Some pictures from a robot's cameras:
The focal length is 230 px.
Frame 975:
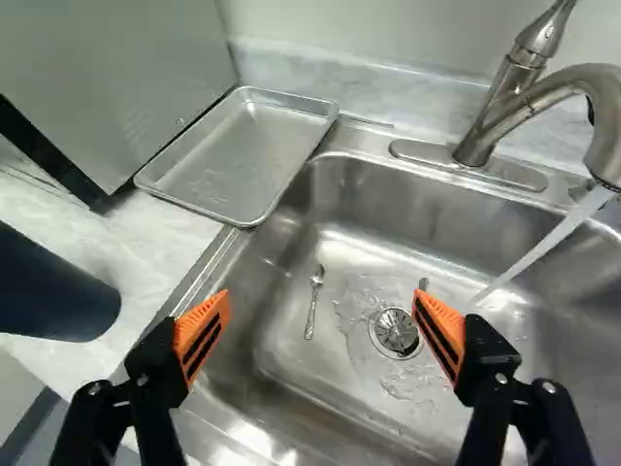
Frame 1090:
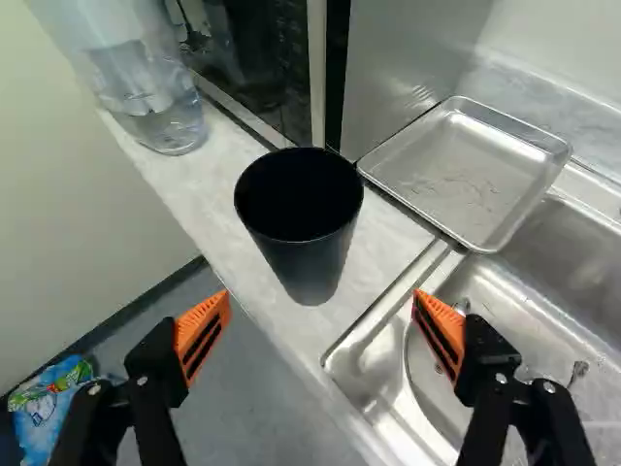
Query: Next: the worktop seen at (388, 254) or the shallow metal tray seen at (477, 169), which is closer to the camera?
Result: The worktop.
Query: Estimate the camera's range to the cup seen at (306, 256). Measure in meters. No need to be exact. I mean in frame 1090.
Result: 0.15 meters.
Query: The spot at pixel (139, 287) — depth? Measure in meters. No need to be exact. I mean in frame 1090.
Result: 1.07 meters.
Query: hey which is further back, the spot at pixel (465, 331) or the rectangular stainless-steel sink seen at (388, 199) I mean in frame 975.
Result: The rectangular stainless-steel sink seen at (388, 199).
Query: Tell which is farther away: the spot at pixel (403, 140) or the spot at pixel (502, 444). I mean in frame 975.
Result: The spot at pixel (403, 140).
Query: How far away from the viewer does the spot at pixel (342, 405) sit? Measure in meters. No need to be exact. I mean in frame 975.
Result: 0.41 meters.
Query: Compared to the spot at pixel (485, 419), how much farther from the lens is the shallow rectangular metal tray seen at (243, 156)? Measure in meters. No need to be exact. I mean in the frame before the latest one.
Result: 0.33 meters.
